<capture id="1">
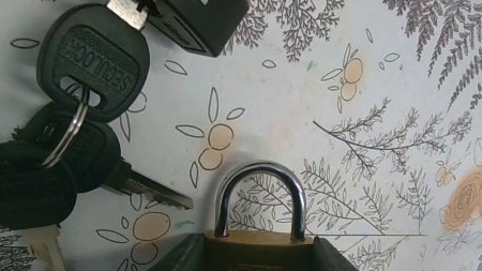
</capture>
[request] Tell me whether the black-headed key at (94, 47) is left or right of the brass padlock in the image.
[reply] Left.
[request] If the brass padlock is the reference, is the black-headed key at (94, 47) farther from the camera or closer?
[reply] Closer.
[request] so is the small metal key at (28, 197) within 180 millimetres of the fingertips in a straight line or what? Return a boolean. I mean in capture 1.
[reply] True
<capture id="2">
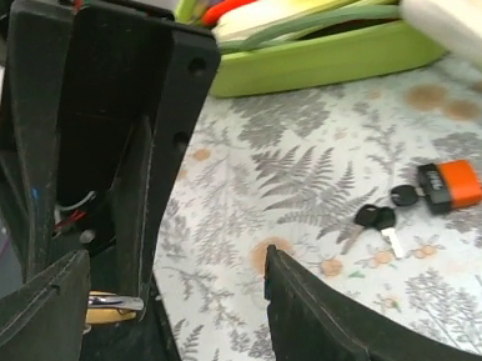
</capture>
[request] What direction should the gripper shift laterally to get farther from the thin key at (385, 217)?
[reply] Left.
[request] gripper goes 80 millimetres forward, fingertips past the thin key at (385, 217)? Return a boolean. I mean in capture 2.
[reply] False
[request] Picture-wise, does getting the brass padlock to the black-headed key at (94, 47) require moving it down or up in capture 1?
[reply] Up.
